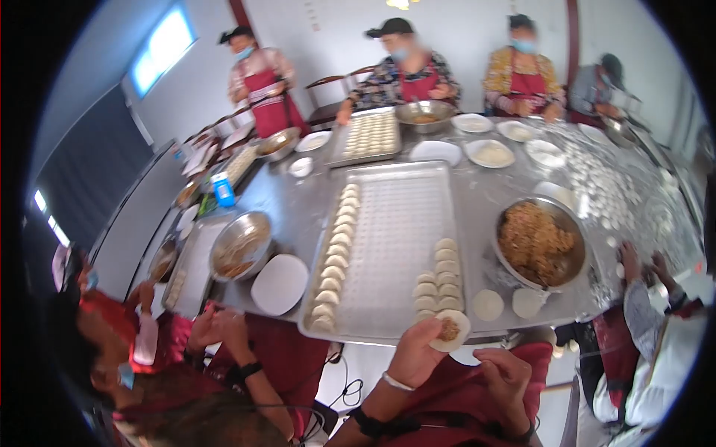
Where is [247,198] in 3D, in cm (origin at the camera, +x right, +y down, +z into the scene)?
(-63.4, -12.4, 102.9)

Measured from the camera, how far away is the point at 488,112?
54.47 inches

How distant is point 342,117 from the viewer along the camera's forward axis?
113.8 cm

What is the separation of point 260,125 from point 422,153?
1.262m

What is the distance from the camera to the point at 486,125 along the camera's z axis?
2.967ft

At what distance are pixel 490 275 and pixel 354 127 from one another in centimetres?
92.5

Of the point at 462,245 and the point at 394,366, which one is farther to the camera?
the point at 462,245

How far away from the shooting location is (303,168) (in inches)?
35.66

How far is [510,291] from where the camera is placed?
0.451 m

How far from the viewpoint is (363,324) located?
49.8 cm

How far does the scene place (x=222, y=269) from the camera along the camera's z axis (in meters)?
0.698

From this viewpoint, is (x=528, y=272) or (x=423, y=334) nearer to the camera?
(x=423, y=334)

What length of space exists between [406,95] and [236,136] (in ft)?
6.161

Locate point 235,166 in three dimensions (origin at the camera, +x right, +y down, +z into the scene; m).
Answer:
(-0.844, -0.351, 1.191)

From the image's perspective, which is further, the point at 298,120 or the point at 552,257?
the point at 298,120

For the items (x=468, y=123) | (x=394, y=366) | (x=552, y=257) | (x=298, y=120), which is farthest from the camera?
(x=298, y=120)

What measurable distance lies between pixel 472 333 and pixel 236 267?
725 mm

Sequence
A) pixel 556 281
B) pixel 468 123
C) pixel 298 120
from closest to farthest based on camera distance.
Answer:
pixel 556 281
pixel 468 123
pixel 298 120

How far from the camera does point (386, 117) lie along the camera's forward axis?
1.122m

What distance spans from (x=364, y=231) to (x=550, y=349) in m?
0.647

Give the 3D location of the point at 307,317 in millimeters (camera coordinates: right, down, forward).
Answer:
(-161, 228, 513)

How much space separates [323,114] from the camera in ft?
6.037

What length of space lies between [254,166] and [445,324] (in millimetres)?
1172
